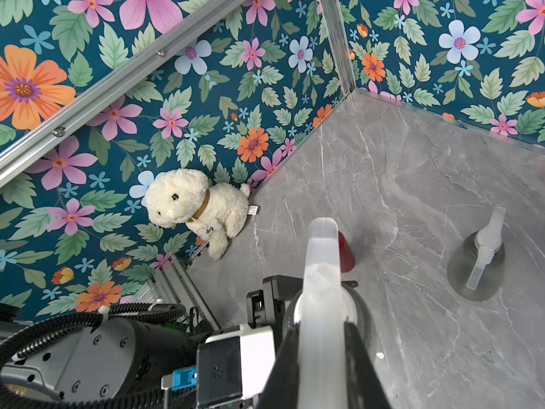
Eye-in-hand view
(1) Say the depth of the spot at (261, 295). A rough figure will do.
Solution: About 26 cm.
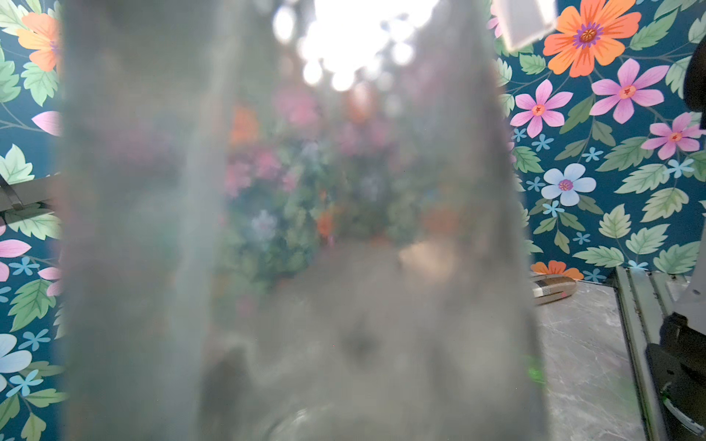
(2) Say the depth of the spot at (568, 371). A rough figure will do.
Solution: About 38 cm.
